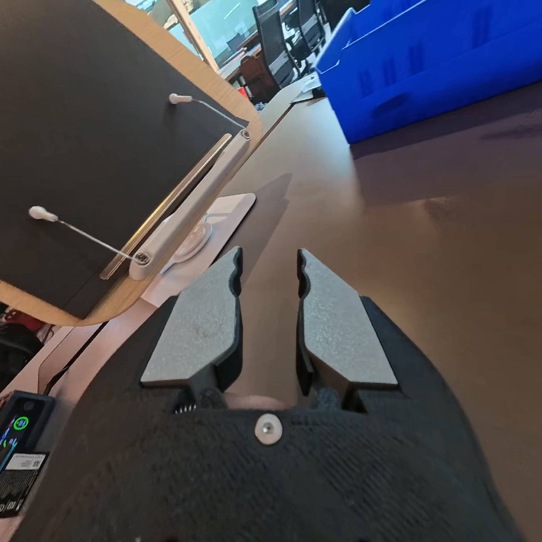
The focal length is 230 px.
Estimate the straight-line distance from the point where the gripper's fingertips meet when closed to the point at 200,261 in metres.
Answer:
0.204

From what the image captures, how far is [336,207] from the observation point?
0.253 meters

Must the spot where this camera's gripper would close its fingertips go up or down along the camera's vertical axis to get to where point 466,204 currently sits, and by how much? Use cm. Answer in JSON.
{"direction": "up", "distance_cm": 3.6}

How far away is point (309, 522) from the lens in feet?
0.126

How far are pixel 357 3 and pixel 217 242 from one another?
1928 mm

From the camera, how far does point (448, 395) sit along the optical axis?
0.060 meters

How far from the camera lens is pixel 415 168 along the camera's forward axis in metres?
0.226

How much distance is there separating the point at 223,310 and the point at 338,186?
0.243 meters

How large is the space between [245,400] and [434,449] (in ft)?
0.485

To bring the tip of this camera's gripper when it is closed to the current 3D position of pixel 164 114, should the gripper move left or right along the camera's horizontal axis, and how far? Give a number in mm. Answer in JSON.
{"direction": "left", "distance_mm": 119}

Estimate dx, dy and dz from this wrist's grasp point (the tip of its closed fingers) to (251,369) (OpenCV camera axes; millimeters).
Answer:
(-16, 96, 35)

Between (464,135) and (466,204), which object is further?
(464,135)

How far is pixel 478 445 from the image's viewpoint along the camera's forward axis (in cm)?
5.1

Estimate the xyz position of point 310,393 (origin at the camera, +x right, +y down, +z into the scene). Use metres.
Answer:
(0.026, 0.082, 0.153)

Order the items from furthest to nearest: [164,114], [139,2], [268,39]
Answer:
[139,2]
[268,39]
[164,114]

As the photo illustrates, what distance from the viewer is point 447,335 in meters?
0.134

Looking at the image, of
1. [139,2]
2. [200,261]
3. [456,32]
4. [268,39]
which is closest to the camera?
[456,32]

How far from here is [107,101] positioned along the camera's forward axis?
23.4cm

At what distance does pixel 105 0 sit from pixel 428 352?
472mm

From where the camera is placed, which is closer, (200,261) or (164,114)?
(164,114)

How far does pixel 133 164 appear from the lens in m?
0.229

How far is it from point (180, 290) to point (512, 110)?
0.399 m

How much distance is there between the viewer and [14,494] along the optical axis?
0.736 feet

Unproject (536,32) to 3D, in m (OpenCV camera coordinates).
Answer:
(0.215, -0.193, 0.184)

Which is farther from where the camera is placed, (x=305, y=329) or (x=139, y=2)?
(x=139, y=2)

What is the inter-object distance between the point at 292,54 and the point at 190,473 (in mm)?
4108

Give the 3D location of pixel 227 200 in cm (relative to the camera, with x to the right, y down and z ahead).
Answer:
(-7.8, -12.7, 41.0)
